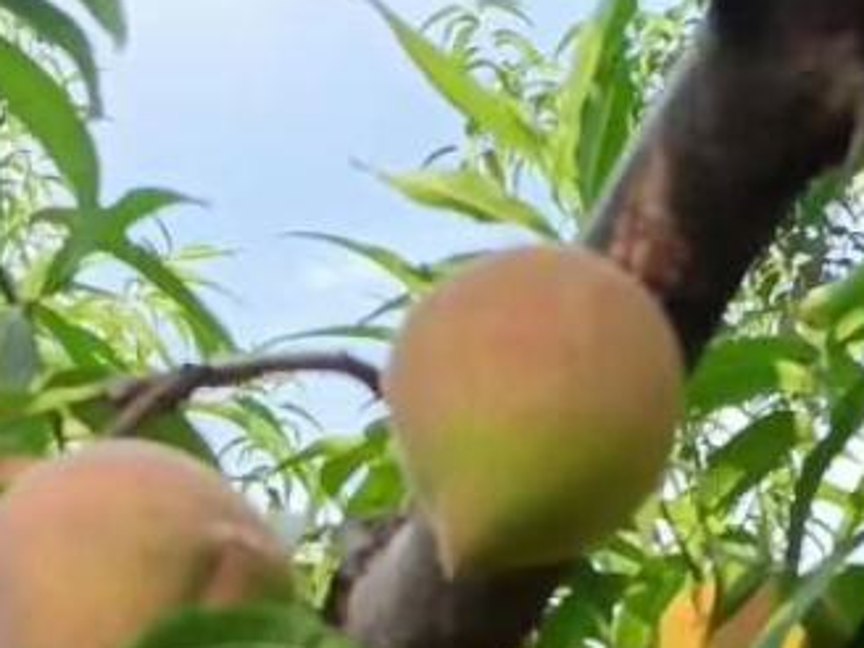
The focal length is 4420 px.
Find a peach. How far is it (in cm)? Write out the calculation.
Location: (536, 406)
Edges: (488, 572), (575, 251)
Span in the image = √((575 − 488)² + (572 − 251)²) = 333 px
Real span ≈ 7.6 cm
Depth = focal length × real span ÷ span in the image = 4420 × 7.6 ÷ 333 = 100.9 cm
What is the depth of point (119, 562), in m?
0.945
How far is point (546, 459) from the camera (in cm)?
99.7
